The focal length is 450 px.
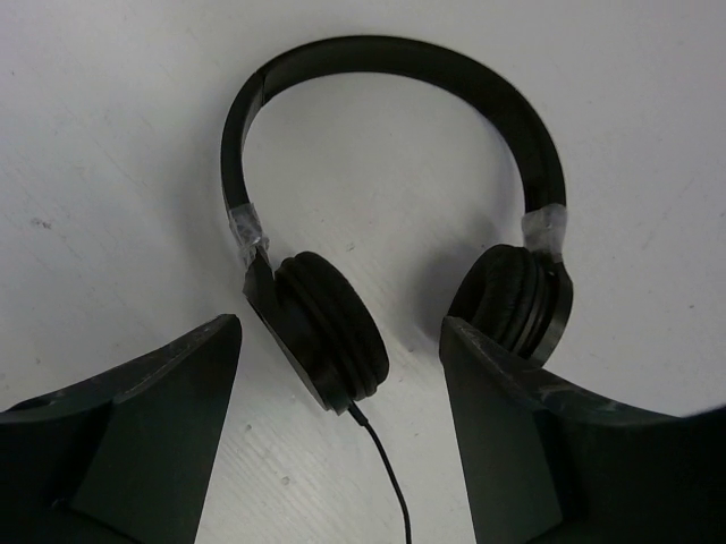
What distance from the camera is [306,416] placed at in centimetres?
22.9

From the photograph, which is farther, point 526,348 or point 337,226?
point 337,226

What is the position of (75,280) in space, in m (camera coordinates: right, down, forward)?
(-0.128, 0.002, 0.203)

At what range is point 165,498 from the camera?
0.307 ft

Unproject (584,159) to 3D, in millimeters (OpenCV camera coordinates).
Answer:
(135, -69, 259)

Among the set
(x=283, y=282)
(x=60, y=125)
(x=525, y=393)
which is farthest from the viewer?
(x=60, y=125)

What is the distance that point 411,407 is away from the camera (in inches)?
9.52

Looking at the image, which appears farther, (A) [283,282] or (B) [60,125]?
(B) [60,125]

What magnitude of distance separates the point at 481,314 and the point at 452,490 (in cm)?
12.0

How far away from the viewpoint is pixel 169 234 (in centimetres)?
21.1

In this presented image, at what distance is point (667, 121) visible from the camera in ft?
0.889

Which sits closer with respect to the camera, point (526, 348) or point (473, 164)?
point (526, 348)

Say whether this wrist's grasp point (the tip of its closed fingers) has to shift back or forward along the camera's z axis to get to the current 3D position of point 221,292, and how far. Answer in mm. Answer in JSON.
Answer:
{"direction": "forward", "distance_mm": 68}

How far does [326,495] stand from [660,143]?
286mm

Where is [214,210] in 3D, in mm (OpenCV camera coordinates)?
(-68, -32, 215)

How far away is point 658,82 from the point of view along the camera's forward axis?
0.268 m

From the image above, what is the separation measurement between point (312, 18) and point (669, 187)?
235mm

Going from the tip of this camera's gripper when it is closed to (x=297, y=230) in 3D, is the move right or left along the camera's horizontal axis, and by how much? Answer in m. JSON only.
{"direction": "left", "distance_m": 0.023}

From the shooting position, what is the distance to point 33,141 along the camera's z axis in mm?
197

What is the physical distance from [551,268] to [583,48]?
14.9cm

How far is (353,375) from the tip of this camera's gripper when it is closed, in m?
0.030

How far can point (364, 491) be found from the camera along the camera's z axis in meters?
0.238

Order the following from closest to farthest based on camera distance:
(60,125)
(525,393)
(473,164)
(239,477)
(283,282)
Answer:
1. (525,393)
2. (283,282)
3. (60,125)
4. (239,477)
5. (473,164)

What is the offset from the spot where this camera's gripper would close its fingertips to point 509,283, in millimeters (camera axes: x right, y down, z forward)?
(71, -14, 37)

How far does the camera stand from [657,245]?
0.897 feet

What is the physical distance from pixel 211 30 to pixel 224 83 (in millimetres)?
26

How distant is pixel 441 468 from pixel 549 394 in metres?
0.189
